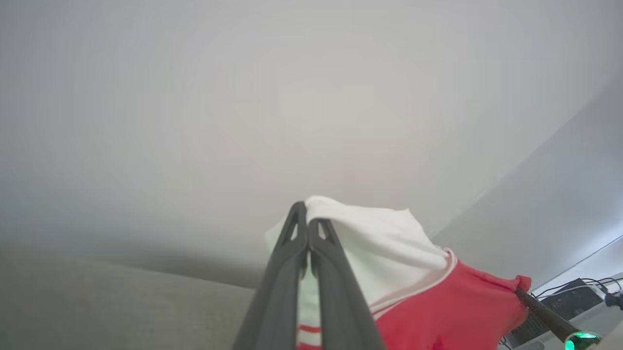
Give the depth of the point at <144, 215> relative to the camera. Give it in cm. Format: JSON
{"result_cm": 40.2}

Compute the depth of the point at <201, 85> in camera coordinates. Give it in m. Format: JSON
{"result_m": 0.307}

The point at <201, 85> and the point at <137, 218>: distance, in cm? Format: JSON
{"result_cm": 27.2}

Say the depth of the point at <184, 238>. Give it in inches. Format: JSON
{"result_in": 17.3}

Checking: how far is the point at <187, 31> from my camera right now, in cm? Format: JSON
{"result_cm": 27.5}

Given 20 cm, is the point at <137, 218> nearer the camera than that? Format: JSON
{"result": false}

